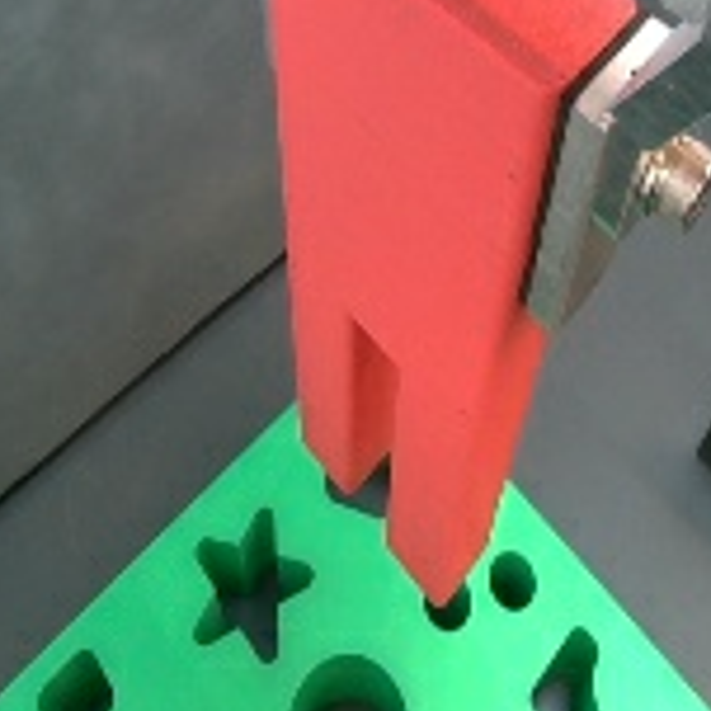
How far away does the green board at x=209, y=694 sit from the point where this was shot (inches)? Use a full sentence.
The depth of the green board at x=209, y=694 is 12.9 inches.
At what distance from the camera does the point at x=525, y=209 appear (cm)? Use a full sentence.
The point at x=525, y=209 is at a depth of 12.2 centimetres.
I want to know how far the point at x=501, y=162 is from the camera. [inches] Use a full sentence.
The point at x=501, y=162 has a depth from the camera of 4.7 inches.
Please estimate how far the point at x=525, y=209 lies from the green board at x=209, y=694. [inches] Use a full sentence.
The direct distance between the point at x=525, y=209 and the green board at x=209, y=694 works out to 10.2 inches.
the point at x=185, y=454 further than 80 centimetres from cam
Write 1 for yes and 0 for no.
0
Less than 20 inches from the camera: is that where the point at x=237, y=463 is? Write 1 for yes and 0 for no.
1
